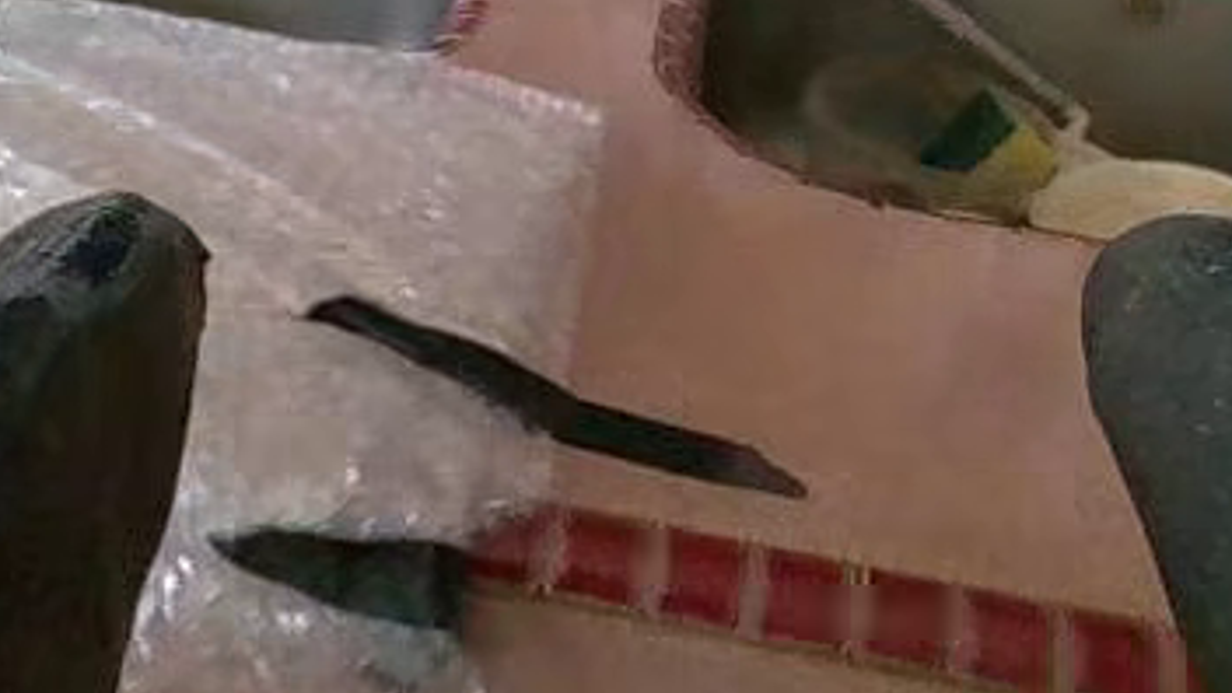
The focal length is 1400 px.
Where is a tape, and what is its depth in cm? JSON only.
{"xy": [551, 407], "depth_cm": 29.6}
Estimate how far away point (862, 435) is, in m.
0.31
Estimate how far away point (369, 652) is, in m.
0.26
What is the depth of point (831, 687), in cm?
26.2
